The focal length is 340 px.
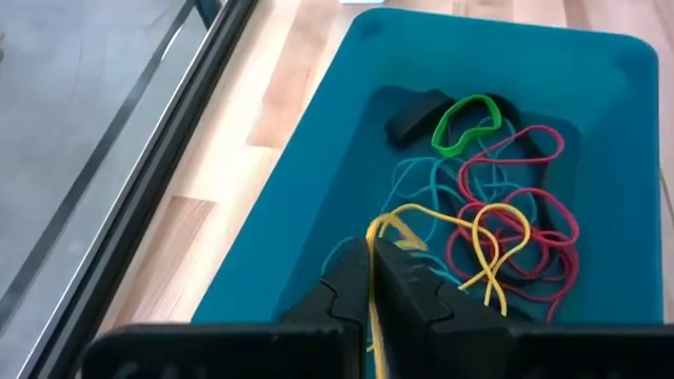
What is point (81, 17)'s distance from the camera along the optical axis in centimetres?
205.9

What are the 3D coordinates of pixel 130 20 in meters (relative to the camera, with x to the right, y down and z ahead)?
(-1.222, -1.006, 1.965)

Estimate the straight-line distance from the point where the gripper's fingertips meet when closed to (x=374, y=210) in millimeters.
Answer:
134

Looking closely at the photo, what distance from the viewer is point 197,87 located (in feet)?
1.021

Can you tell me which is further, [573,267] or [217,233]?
[217,233]

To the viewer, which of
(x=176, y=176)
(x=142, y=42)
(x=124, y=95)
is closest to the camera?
(x=176, y=176)

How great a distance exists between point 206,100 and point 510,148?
0.869 feet

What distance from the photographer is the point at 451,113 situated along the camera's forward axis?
253 millimetres

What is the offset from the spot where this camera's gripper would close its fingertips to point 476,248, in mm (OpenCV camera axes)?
(67, 12, 81)

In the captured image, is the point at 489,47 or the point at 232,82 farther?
the point at 232,82

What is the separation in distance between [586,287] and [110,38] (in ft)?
7.960

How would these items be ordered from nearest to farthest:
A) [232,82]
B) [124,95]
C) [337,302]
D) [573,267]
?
[337,302] < [573,267] < [232,82] < [124,95]

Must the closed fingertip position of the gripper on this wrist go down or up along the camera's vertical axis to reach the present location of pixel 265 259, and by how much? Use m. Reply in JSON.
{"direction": "down", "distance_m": 0.020}

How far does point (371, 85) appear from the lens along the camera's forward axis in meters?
0.288

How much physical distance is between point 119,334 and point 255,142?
0.266 m

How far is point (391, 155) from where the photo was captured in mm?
262

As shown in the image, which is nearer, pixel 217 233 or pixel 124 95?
pixel 217 233

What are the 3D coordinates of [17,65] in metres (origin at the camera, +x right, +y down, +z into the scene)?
(-1.821, -0.719, 1.910)

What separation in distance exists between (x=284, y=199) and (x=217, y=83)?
0.188m

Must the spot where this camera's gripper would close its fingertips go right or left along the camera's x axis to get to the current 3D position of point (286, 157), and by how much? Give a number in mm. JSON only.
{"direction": "left", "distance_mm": 40}

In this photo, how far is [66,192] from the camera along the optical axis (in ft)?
4.715

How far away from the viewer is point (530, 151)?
9.44 inches

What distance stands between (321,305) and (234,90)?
30.3cm

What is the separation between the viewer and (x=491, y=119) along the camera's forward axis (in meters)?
0.261

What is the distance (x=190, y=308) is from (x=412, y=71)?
24.4cm

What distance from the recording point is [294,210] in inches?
8.59

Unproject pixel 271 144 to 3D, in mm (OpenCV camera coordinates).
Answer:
(-57, -40, 286)
